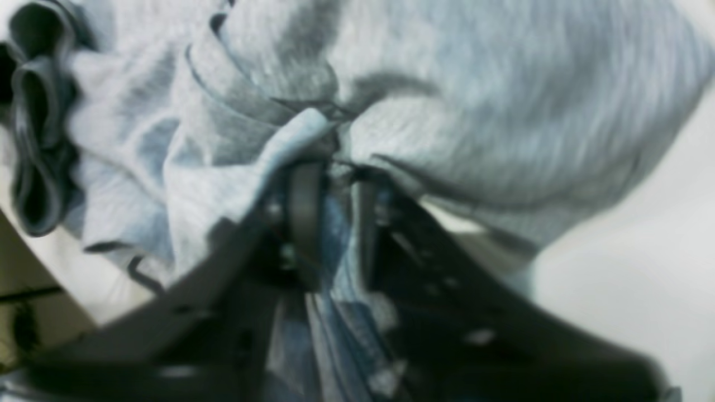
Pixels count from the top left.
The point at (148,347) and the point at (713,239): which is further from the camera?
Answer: the point at (713,239)
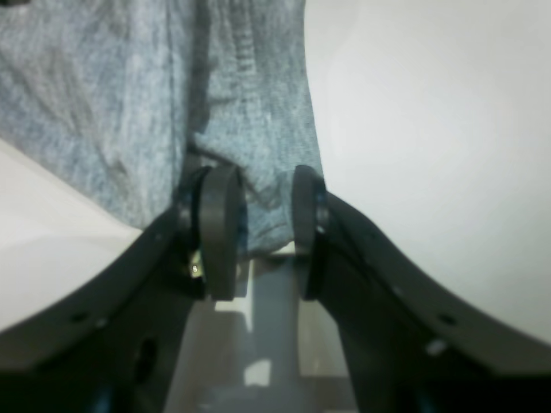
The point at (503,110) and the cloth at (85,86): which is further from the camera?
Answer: the point at (503,110)
